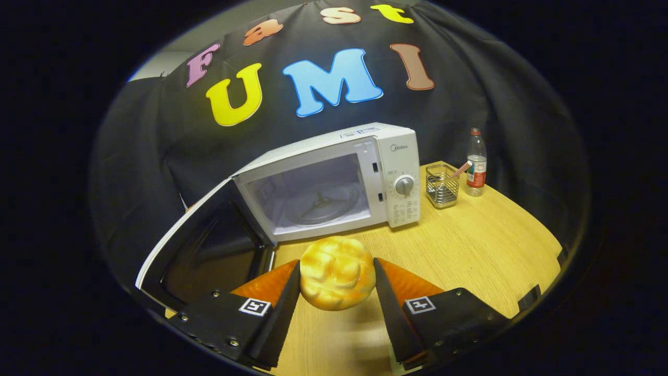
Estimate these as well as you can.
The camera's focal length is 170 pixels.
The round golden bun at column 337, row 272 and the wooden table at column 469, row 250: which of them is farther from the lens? wooden table
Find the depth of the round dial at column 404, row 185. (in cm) 30.9
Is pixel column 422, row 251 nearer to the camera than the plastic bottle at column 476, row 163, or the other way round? pixel column 422, row 251
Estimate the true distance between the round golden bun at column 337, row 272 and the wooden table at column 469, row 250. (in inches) 11.8
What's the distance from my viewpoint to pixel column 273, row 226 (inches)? 15.4
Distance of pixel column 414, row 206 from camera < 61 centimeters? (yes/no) yes
